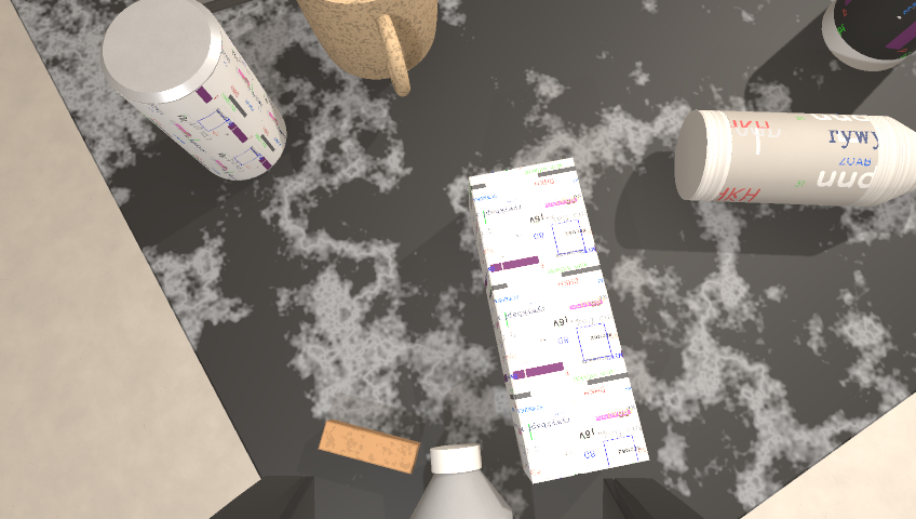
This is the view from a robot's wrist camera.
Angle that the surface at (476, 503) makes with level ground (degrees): 42
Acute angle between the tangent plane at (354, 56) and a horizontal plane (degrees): 86
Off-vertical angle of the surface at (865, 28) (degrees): 0
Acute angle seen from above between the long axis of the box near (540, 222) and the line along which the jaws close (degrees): 79
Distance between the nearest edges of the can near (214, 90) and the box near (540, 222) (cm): 14.1
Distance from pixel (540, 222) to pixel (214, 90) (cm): 19.8
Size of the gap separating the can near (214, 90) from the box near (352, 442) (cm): 17.9
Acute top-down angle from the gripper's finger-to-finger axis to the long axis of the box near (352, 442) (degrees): 14
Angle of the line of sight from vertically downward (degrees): 13
